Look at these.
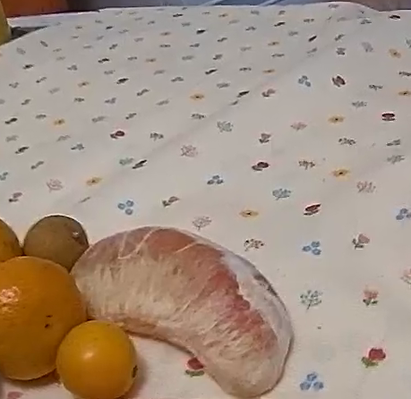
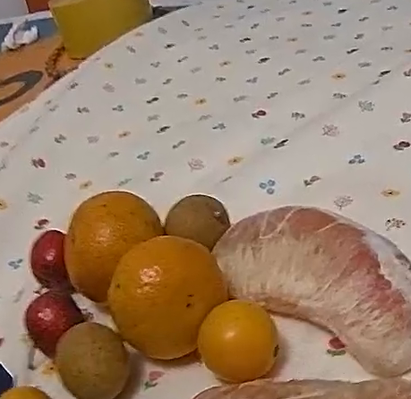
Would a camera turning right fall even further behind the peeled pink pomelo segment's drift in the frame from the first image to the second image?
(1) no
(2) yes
(1) no

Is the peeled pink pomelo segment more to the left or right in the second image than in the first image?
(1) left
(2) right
(2) right

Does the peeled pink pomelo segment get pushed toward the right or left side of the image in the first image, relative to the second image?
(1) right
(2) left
(2) left

